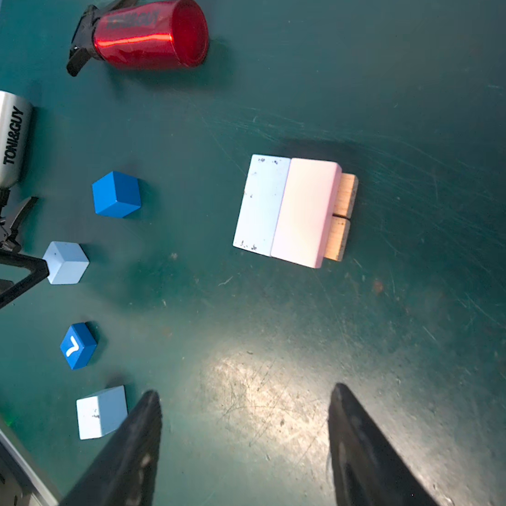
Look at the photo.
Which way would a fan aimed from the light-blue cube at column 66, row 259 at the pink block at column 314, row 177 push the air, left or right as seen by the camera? right
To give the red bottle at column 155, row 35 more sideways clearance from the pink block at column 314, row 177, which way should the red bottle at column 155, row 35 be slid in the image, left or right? left
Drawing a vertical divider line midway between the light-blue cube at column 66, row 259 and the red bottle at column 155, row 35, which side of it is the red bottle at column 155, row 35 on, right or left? right
